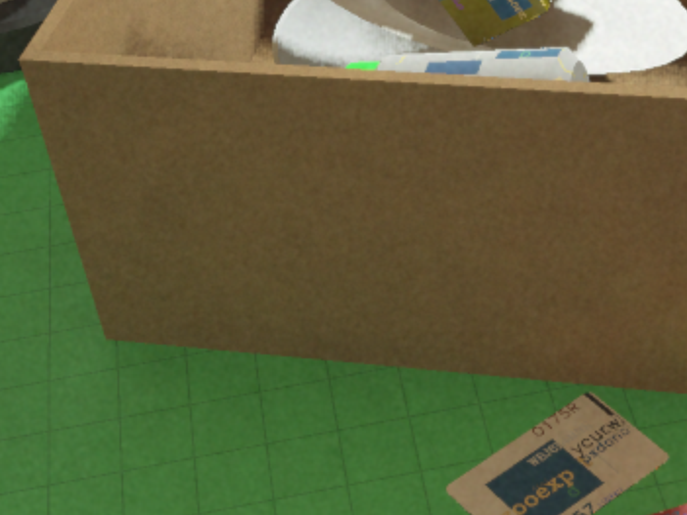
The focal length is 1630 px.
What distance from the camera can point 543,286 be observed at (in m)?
0.718

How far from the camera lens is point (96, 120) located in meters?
0.716

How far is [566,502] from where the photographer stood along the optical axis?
27.75 inches

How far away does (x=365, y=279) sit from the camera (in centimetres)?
74.3

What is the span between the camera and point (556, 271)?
2.329ft

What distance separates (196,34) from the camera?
883 millimetres

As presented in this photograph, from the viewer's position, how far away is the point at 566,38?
32.86 inches

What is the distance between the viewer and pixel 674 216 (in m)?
0.672

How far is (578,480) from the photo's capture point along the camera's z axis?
713mm
